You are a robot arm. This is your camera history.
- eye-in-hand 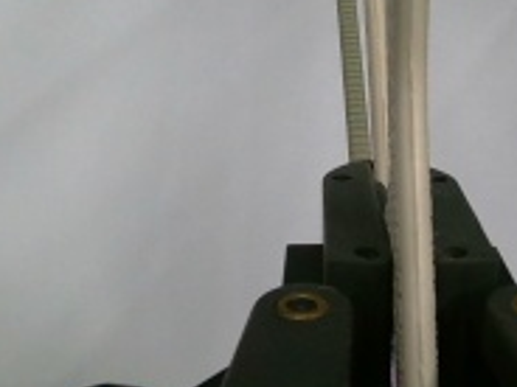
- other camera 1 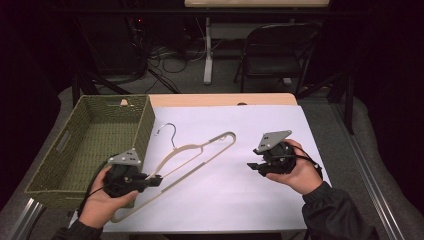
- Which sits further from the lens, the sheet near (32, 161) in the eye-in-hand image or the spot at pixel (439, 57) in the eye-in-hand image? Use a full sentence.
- Between the spot at pixel (439, 57) in the eye-in-hand image and the sheet near (32, 161) in the eye-in-hand image, the one lying at greater depth is the spot at pixel (439, 57) in the eye-in-hand image.
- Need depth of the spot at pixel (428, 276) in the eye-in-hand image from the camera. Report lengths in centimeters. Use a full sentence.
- The depth of the spot at pixel (428, 276) in the eye-in-hand image is 8 centimeters.
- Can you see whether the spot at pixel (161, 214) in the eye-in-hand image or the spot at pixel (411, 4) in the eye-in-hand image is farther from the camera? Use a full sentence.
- Of the spot at pixel (161, 214) in the eye-in-hand image and the spot at pixel (411, 4) in the eye-in-hand image, the one sitting further away is the spot at pixel (161, 214) in the eye-in-hand image.
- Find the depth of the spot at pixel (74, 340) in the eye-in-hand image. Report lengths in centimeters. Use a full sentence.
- Seen from the camera, the spot at pixel (74, 340) in the eye-in-hand image lies at a depth of 22 centimeters.
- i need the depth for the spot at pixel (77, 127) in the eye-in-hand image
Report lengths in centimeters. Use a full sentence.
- The range from the camera to the spot at pixel (77, 127) in the eye-in-hand image is 26 centimeters.
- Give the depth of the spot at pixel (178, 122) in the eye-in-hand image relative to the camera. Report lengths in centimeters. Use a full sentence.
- The camera sees the spot at pixel (178, 122) in the eye-in-hand image at a depth of 27 centimeters.
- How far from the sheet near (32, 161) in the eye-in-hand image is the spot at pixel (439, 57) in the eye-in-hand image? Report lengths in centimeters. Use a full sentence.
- The straight-line distance between the spot at pixel (439, 57) in the eye-in-hand image and the sheet near (32, 161) in the eye-in-hand image is 19 centimeters.
